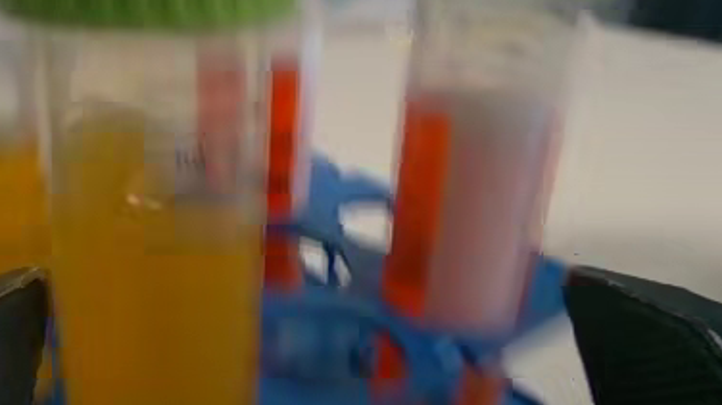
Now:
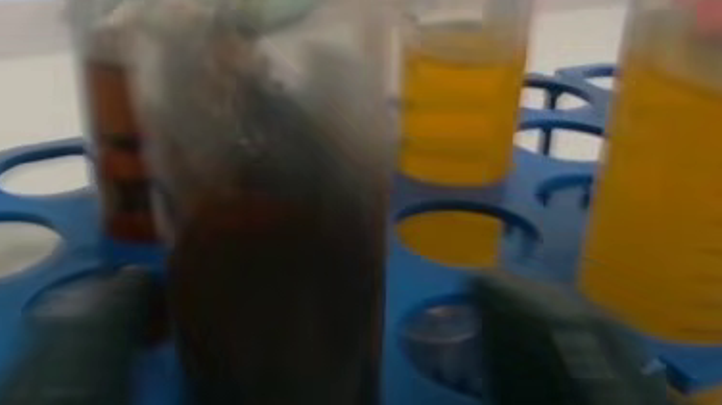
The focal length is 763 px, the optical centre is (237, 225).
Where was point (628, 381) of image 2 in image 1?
on the gripper
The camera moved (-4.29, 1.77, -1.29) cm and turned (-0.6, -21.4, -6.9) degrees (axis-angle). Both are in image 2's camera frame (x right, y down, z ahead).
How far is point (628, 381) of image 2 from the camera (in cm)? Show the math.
Same point in image 1: it moves with the camera, so can't triangulate
Depth ≈ 7.2 cm
